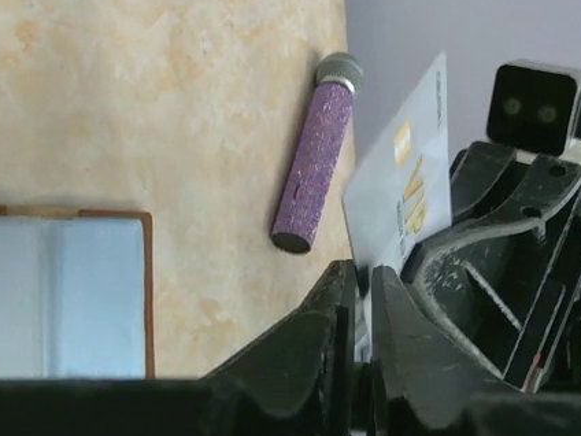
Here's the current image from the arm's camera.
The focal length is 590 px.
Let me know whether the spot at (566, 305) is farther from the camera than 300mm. Nope.
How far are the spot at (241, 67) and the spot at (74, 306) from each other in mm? Approximately 251mm.
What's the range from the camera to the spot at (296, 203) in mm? Approximately 517mm.
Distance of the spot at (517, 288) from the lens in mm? Approximately 229mm.
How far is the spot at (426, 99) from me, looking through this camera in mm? Approximately 150mm.
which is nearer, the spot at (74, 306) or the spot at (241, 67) The spot at (74, 306).
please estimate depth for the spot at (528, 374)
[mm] Approximately 219mm.
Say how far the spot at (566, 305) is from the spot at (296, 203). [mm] Approximately 307mm.
